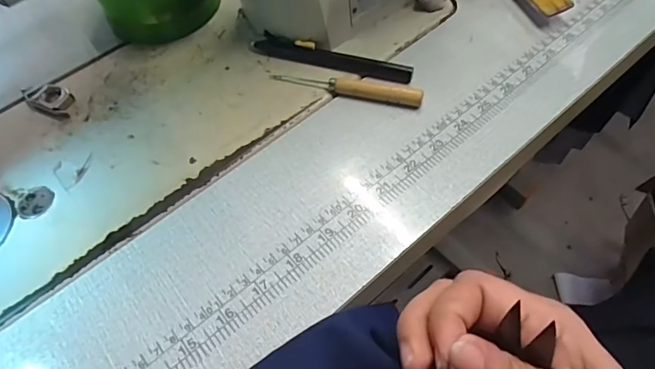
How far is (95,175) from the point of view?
321 mm

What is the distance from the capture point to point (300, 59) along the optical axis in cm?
36.0

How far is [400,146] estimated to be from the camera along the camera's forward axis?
0.309 meters

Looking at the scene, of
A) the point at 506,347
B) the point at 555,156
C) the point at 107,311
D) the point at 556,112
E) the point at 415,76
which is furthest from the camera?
the point at 555,156

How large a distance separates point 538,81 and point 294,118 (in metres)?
0.185

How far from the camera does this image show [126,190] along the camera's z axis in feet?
1.022

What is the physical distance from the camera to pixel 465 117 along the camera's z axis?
1.040ft

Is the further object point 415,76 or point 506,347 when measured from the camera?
point 415,76

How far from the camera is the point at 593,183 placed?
109.5cm

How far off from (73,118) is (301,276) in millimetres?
230

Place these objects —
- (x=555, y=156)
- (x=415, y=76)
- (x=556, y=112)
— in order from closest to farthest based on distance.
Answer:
(x=556, y=112) → (x=415, y=76) → (x=555, y=156)

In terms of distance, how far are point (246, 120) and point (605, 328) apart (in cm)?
60.8

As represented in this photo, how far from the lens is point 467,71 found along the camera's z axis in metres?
0.341

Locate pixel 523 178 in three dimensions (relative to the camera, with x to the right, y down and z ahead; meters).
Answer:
(0.477, -0.015, 1.058)

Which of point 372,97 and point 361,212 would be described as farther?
point 372,97

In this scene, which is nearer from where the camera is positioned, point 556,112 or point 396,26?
point 556,112

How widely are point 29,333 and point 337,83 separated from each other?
25.5 centimetres

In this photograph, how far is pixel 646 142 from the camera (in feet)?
4.162

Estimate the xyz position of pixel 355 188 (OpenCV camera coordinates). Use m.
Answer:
(0.019, 0.003, 0.294)

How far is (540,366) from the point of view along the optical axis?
172mm

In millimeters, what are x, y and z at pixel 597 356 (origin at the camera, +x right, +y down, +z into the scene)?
(107, 68, 170)

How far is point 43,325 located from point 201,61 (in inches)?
8.90

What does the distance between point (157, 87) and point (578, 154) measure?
1047 millimetres
